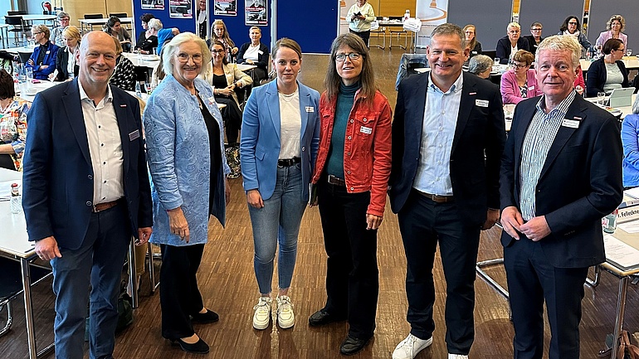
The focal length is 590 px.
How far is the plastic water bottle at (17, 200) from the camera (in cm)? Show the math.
Opposite edges: (15, 182), (16, 214)
Physical span ≈ 17.0 cm
Apparent span = √((16 - 15)² + (214 - 182)²) = 32 px
Distance from the camera = focal length × physical span / apparent span = 590 × 17.0 / 32 = 313.4 cm
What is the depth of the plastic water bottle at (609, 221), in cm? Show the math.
Opposite edges: (615, 209), (611, 233)
Physical span ≈ 13.4 cm
Apparent span = √((615 - 611)² + (233 - 209)²) = 24 px
Distance from the camera = focal length × physical span / apparent span = 590 × 13.4 / 24 = 329.4 cm
